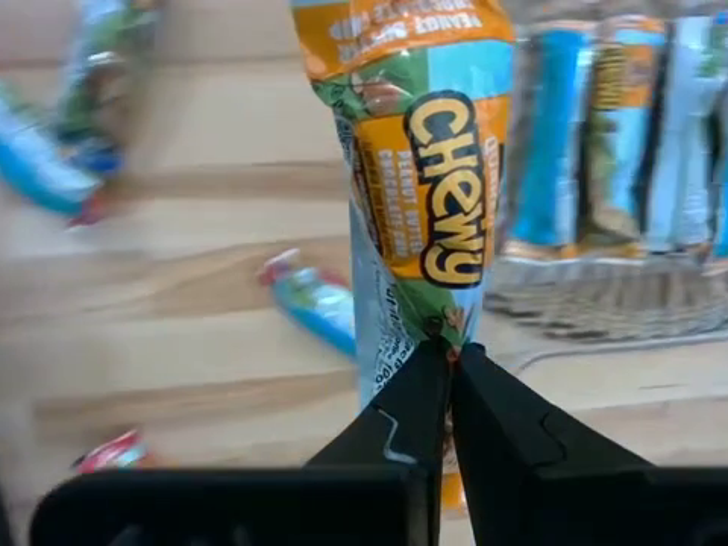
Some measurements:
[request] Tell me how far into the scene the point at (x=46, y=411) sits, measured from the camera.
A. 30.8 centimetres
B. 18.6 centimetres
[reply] A
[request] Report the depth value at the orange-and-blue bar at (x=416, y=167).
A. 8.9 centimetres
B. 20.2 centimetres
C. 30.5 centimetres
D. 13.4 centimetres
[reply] A
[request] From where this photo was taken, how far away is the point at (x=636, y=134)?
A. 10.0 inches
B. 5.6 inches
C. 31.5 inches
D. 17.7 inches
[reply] A
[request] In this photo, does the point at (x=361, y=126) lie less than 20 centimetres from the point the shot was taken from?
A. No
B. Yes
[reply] B
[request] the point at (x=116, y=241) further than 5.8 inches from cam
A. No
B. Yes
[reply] B
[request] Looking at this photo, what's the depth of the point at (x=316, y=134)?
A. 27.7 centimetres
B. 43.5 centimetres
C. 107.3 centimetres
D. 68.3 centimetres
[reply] A
